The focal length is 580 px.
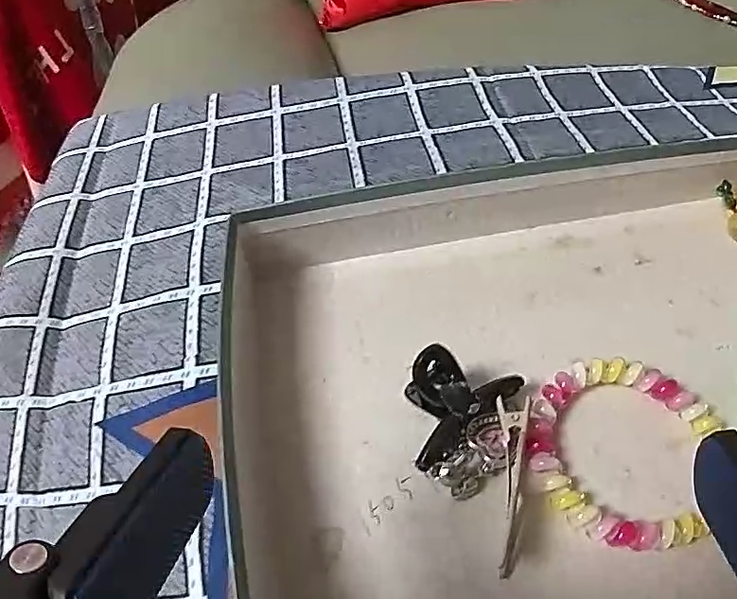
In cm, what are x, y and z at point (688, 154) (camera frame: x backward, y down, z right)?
(-22.3, -6.3, 13.9)

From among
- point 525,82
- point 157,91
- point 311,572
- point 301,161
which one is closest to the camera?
point 311,572

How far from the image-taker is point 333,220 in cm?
22.3

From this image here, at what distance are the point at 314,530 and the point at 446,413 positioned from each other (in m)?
0.054

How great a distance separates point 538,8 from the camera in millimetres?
602

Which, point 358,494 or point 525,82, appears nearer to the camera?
point 358,494

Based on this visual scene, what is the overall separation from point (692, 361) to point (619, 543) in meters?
0.078

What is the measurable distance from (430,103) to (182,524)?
0.275 m

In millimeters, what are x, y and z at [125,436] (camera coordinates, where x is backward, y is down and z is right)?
(-200, 51, -91)

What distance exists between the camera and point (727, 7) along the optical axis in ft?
1.874

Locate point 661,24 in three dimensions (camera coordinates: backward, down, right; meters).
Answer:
(-0.547, -0.313, 0.325)

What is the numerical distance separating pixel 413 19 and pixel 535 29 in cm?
14.2

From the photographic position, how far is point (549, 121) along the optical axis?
29.7 cm

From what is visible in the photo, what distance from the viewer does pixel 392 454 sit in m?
0.182

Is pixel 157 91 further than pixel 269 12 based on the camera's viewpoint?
No

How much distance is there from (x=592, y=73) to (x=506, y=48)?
251mm

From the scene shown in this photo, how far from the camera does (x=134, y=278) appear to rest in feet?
0.826

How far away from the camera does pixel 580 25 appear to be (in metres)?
0.563

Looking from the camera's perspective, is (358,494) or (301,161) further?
(301,161)

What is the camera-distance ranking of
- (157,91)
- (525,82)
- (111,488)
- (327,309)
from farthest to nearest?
(157,91) > (525,82) > (327,309) > (111,488)

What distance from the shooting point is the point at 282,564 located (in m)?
0.160

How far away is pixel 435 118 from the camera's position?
1.013 feet

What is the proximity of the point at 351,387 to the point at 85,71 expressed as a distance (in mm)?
629
